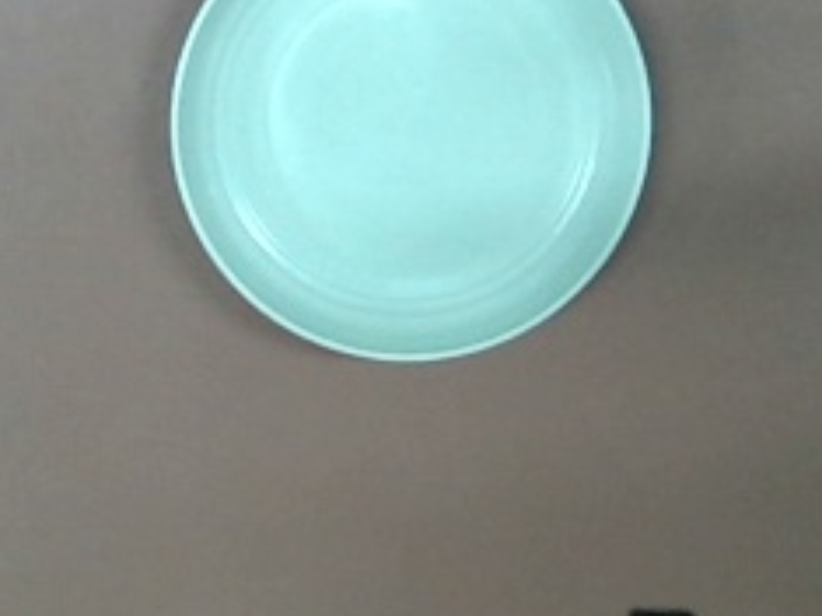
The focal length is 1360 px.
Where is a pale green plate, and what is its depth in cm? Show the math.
Pixel: (414, 85)
Opposite edges: (173, 122), (648, 122)
Size in the image = 648 − 173 = 475 px
True size ≈ 18.1 cm
Distance from the camera = focal length × true size / size in the image = 1360 × 18.1 / 475 = 51.8 cm
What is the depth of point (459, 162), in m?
0.534
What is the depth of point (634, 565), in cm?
56.9
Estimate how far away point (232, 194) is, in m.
0.534
